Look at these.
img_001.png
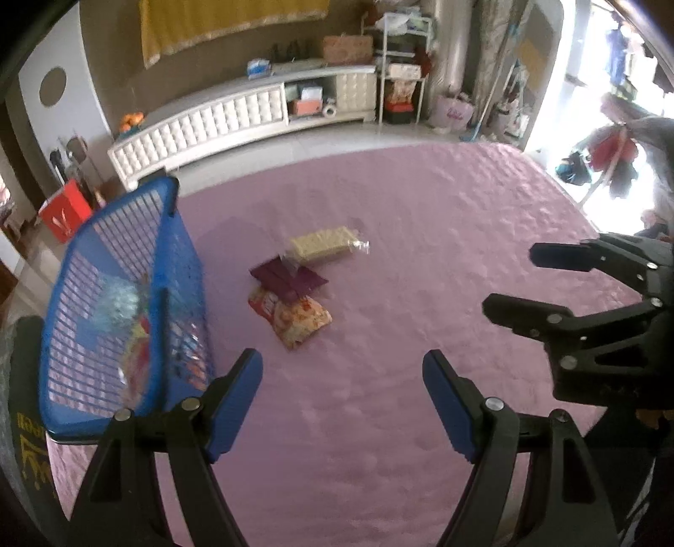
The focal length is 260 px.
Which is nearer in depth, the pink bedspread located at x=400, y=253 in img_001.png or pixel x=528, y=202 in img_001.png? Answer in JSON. {"estimate": "pink bedspread located at x=400, y=253 in img_001.png"}
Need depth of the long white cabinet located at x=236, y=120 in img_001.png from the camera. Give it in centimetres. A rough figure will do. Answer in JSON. {"estimate_cm": 119}
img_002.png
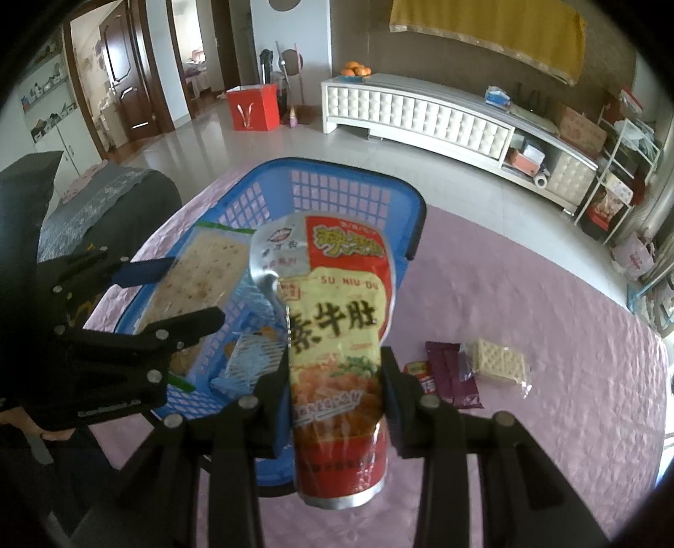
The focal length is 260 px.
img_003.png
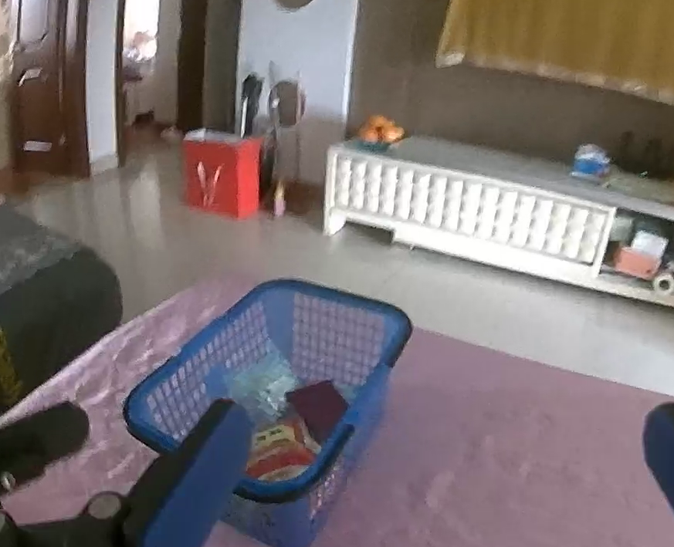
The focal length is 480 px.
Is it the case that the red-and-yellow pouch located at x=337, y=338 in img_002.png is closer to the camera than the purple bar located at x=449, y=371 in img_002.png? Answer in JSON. {"estimate": true}
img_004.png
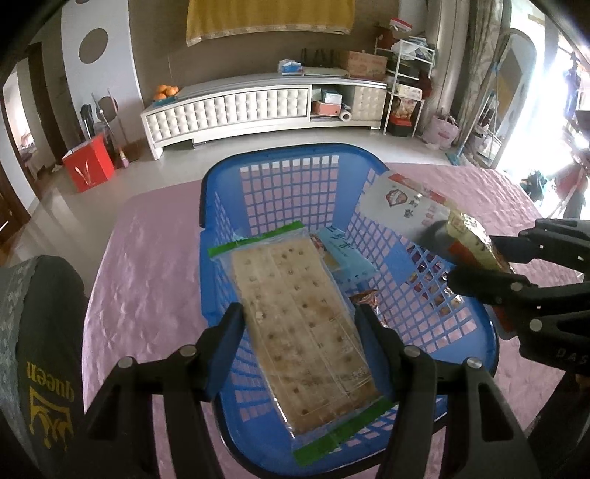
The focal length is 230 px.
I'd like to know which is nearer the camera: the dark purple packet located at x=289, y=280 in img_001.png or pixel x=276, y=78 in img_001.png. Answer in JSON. {"estimate": "dark purple packet located at x=289, y=280 in img_001.png"}
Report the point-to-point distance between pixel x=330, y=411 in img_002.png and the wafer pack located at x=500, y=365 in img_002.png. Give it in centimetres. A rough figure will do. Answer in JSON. {"estimate_cm": 22}
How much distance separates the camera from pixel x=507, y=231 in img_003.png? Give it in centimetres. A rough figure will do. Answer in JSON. {"estimate_cm": 167}
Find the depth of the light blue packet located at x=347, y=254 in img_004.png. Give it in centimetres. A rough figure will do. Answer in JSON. {"estimate_cm": 25}
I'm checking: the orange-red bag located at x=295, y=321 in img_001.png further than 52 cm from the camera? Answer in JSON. {"estimate": false}
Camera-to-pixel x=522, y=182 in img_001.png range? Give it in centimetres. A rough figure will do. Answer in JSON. {"estimate_cm": 41}
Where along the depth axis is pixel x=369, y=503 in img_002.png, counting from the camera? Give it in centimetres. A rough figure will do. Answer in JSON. {"estimate_cm": 17}
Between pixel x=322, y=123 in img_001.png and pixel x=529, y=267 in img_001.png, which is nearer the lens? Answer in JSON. {"estimate": "pixel x=529, y=267 in img_001.png"}
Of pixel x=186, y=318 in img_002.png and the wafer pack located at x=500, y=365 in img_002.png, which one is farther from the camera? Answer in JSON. {"estimate": "wafer pack located at x=500, y=365 in img_002.png"}
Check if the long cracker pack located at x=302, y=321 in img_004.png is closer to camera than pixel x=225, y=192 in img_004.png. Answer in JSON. {"estimate": true}
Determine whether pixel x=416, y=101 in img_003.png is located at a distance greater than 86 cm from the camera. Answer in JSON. {"estimate": true}
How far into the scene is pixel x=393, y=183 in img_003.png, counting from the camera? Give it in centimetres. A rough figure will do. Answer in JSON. {"estimate_cm": 181}
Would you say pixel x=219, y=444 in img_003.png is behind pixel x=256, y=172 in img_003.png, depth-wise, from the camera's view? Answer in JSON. {"estimate": false}
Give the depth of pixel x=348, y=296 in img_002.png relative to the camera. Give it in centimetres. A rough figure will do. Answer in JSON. {"estimate_cm": 11}
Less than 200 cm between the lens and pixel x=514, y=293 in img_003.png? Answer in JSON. {"estimate": true}
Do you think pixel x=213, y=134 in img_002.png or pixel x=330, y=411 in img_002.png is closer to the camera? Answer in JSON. {"estimate": "pixel x=330, y=411 in img_002.png"}
